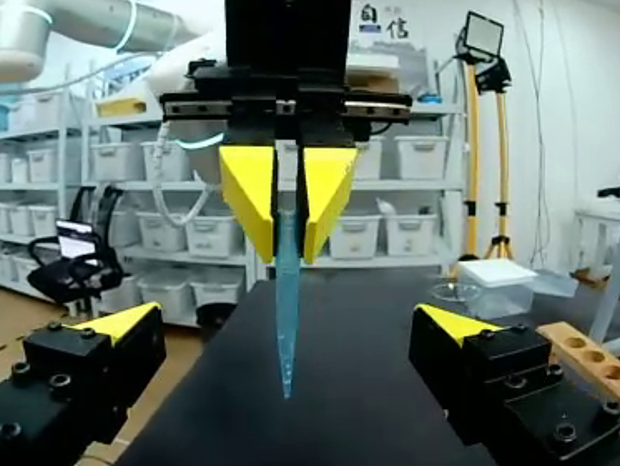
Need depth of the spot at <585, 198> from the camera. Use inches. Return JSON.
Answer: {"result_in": 87.1}
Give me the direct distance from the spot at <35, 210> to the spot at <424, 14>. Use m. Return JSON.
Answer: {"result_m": 3.252}
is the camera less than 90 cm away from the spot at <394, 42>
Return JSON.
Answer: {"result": false}
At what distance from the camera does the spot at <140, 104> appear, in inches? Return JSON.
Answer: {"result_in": 75.2}
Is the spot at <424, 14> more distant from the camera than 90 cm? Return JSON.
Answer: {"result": true}
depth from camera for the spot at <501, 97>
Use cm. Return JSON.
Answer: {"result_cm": 178.2}
